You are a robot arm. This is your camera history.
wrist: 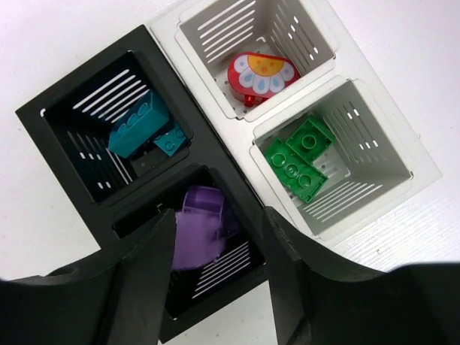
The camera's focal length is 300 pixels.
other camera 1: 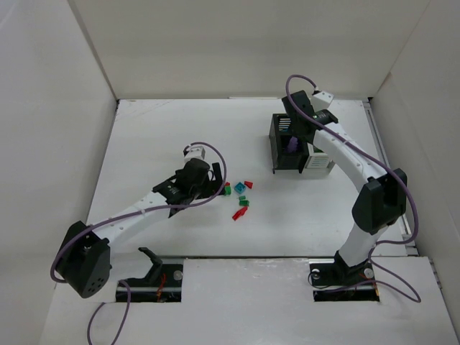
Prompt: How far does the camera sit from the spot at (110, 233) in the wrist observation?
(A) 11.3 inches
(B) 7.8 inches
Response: B

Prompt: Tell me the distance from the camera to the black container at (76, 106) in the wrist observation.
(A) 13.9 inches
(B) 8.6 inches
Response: B

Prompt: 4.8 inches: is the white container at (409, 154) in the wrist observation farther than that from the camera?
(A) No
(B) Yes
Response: B

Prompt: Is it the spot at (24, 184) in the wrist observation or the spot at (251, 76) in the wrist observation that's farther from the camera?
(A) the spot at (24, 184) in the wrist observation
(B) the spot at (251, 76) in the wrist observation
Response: A

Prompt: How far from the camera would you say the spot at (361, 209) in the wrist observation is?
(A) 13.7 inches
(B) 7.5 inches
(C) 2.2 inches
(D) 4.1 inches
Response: B

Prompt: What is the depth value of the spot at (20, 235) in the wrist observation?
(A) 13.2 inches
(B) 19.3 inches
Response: A

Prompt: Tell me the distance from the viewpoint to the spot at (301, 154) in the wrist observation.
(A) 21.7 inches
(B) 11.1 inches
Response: B

